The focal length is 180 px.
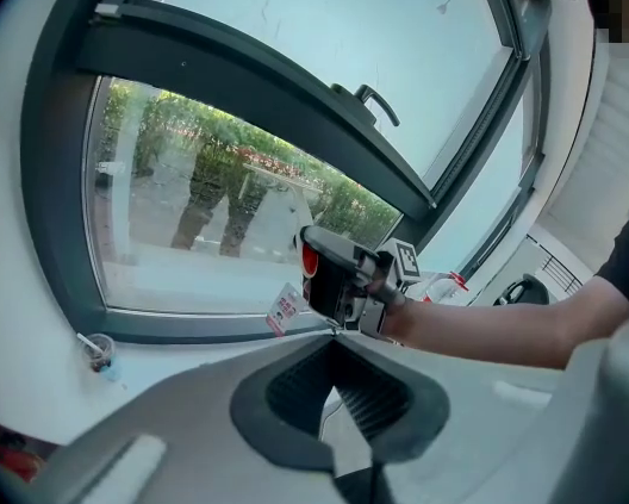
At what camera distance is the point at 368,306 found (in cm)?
21.7

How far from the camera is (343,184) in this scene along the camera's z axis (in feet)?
1.563

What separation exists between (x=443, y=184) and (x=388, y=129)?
29.9 cm

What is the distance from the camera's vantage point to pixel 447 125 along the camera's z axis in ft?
1.363

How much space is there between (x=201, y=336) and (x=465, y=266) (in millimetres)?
2311

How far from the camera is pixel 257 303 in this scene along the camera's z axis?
662 mm

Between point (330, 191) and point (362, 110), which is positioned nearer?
point (362, 110)

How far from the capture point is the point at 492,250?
1.914 m

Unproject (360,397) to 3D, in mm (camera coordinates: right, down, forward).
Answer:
(23, 78, 80)

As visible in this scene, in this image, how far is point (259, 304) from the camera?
66.1 cm

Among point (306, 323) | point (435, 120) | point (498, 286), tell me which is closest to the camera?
point (435, 120)

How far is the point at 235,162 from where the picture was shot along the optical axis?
342 mm

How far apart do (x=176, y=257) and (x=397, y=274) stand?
20.21 inches

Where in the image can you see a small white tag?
(282,309)

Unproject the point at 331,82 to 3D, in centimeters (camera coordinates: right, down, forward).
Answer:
(2.4, -31.0, 25.3)

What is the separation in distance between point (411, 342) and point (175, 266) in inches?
22.17

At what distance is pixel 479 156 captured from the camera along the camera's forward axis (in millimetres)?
419

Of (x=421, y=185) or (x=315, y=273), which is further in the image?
(x=421, y=185)
